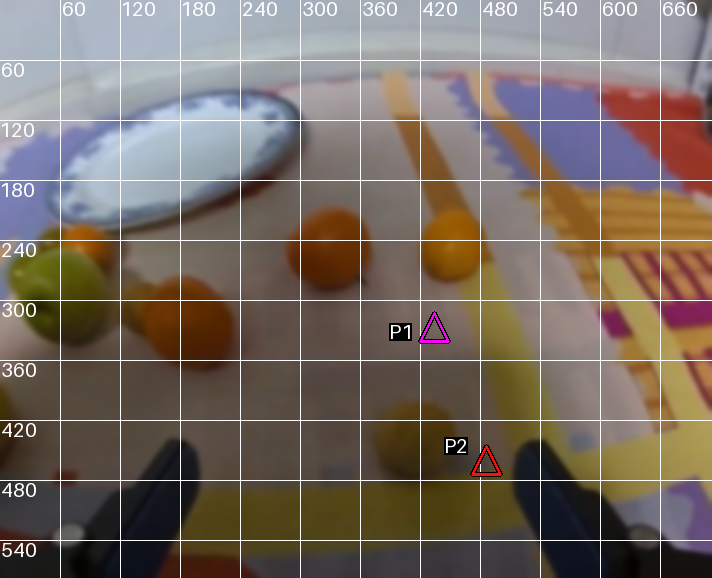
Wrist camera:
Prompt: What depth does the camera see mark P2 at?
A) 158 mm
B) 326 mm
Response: A)

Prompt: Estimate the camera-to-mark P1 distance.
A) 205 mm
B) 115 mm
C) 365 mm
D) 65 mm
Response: A)

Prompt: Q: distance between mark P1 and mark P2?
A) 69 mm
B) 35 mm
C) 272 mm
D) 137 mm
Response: A)

